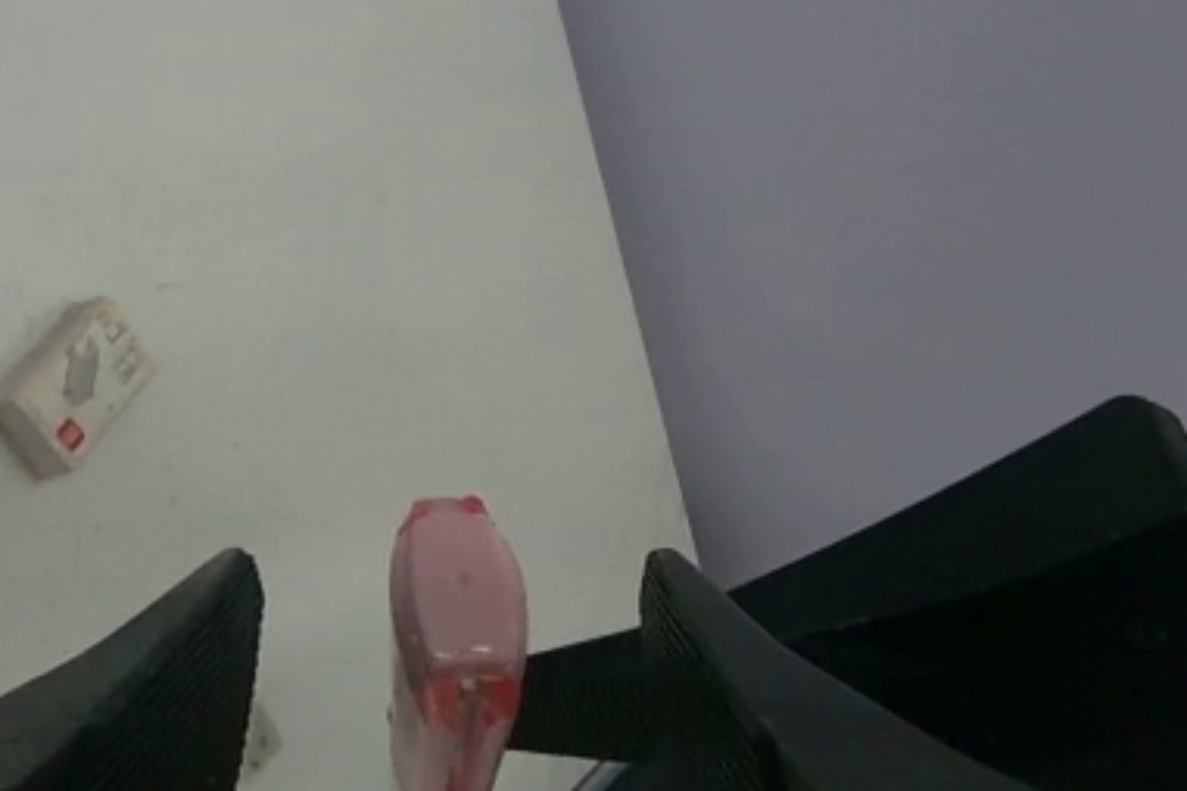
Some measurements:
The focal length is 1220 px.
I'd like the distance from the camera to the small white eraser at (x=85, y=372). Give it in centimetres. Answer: The small white eraser at (x=85, y=372) sits about 37.3 cm away.
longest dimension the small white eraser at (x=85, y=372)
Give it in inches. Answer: Around 2.1 in long.
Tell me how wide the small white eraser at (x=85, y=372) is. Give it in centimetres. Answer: 3.1 cm
